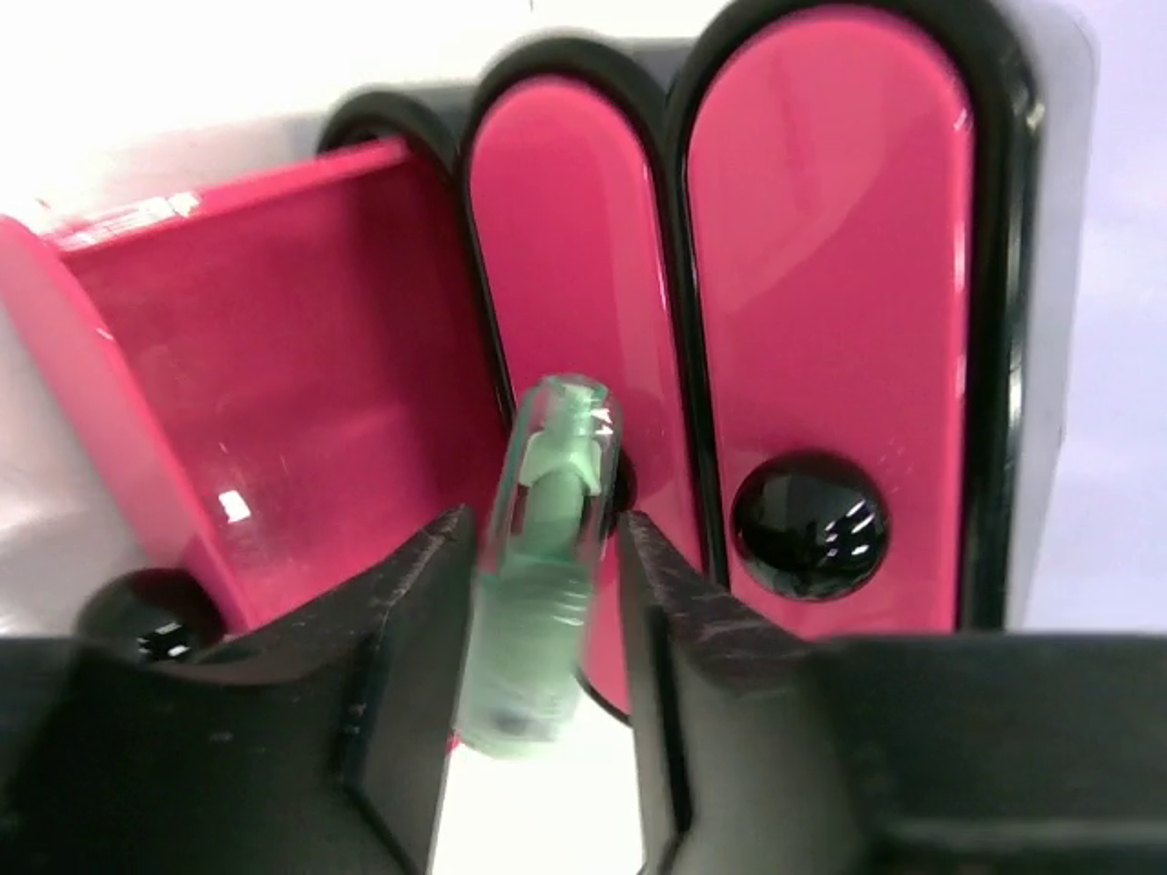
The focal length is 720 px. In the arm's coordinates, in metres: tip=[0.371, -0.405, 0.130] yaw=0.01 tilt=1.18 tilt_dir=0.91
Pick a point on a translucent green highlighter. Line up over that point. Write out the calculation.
Translucent green highlighter: at (544, 536)
Spot straight below the gripper: (530, 523)
Error right in the picture ≈ 0.003 m
Error up in the picture ≈ -0.003 m
Picture right, in the arm's axes = (cos(yaw), sin(yaw)) = (cos(0.01), sin(0.01)) = (1.000, 0.010)
Picture up, in the arm's axes = (-sin(yaw), cos(yaw)) = (-0.010, 1.000)
Move = error right · picture right + error up · picture up = 0.003 · (1.000, 0.010) + (-0.003) · (-0.010, 1.000) = (0.003, -0.003) m
Target = tip + move = (0.371, -0.405) + (0.003, -0.003) = (0.374, -0.408) m
Distance to move = √(0.003² + (-0.003)²) = 0.004 m
Already lined up (within 0.02 m)? 0.004 < 0.02, so yes
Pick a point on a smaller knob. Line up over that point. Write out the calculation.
Smaller knob: at (808, 511)
Spot straight below the gripper: (530, 523)
Error right in the picture ≈ 0.016 m
Error up in the picture ≈ 0.006 m
Picture right, in the arm's axes = (cos(yaw), sin(yaw)) = (cos(0.01), sin(0.01)) = (1.000, 0.010)
Picture up, in the arm's axes = (-sin(yaw), cos(yaw)) = (-0.010, 1.000)
Move = error right · picture right + error up · picture up = 0.016 · (1.000, 0.010) + 0.006 · (-0.010, 1.000) = (0.016, 0.006) m
Target = tip + move = (0.371, -0.405) + (0.016, 0.006) = (0.387, -0.399) m
Distance to move = √(0.016² + 0.006²) = 0.017 m
Already lined up (within 0.02 m)? 0.017 < 0.02, so yes
